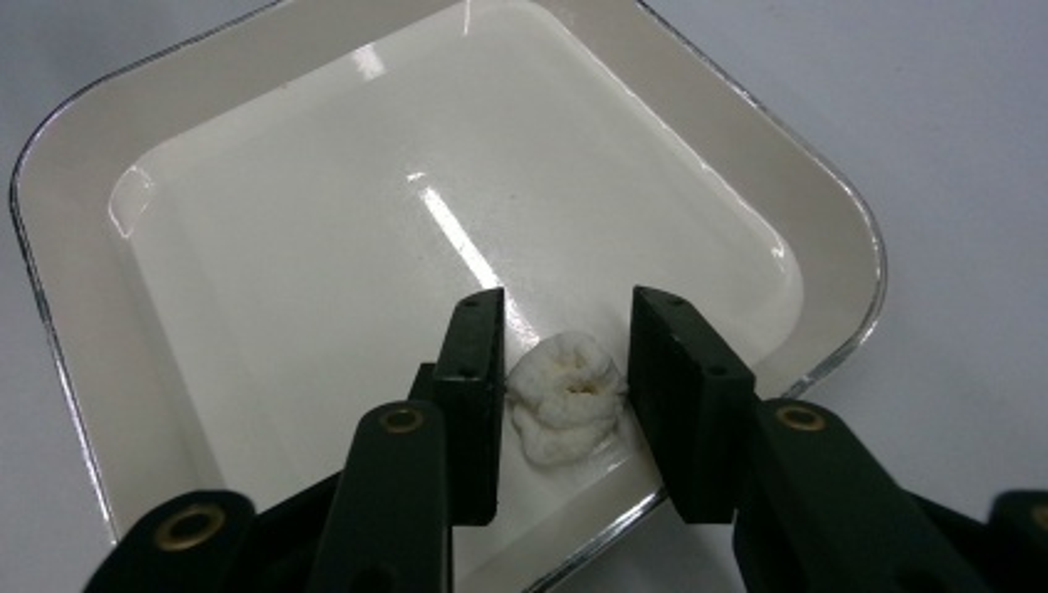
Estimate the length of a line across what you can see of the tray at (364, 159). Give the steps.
Real size ≈ 15.9 cm
Opposite edges: (41, 305), (800, 143)
Size in pixels = √((800 - 41)² + (305 - 143)²) = 776 px
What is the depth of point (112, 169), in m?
0.14
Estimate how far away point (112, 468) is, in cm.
9.5
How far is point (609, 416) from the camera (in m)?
0.10
